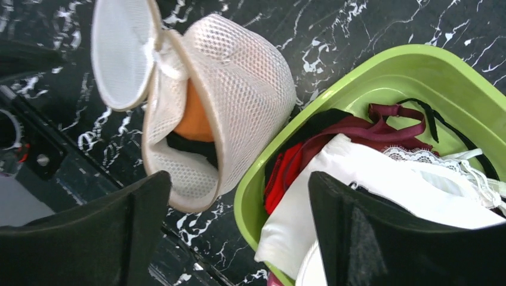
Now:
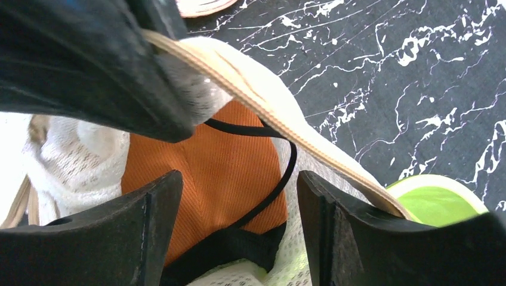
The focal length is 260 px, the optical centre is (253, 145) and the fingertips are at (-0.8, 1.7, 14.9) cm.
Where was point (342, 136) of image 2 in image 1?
[354, 29]
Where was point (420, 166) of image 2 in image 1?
[446, 35]
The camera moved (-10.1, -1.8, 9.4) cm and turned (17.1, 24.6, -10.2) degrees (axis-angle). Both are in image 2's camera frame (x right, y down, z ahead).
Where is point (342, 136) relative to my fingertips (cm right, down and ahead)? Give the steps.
In image 1: (354, 29)
Lens distortion: small
Corrected for the turn = (354, 29) rotated by (-17.1, -24.6, 10.2) degrees = (244, 126)
Disparity in x = 244 − 342 = -98 px
Pixels from centre = 244 − 253 = -9 px
Depth = (focal length × move right − pixels from centre × move ahead) / disparity = (260 × (-10.1) − (-9) × 9.4) / (-98) = (-2626 − (-84.6)) / (-98) = -2541.4 / (-98) = 25.9 cm
Right of the camera = (x − centre x) × depth / focal length = (342 − 253) × 25.9 / 260 = 8.9 cm
Down from the camera = (y − centre y) × depth / focal length = (136 − 145) × 25.9 / 260 = -0.9 cm
From the fingertips = (right, down, depth) − fingertips = (8.9, -0.9, 25.9) − (-0.8, 1.7, 14.9) = (9.7, -2.6, 11.0) cm
Would closing now pinch that exact spot? no
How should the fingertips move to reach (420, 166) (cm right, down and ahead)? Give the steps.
In image 1: (446, 35)
Lens distortion: small
Corrected for the turn = (446, 35) rotated by (-17.1, -24.6, 10.2) degrees = (309, 149)
Disparity in x = 309 − 420 = -111 px
Pixels from centre = 309 − 253 = 56 px
Depth = (focal length × move right − pixels from centre × move ahead) / disparity = (260 × (-10.1) − 56 × 9.4) / (-111) = (-2626 − 526.4) / (-111) = -3152.4 / (-111) = 28.4 cm
Right of the camera ≈ 18.5 cm
Down from the camera ≈ 2.3 cm
From the fingertips = (right, down, depth) − fingertips = (18.5, 2.3, 28.4) − (-0.8, 1.7, 14.9) = (19.3, 0.6, 13.5) cm
Would closing now pinch that exact spot? no
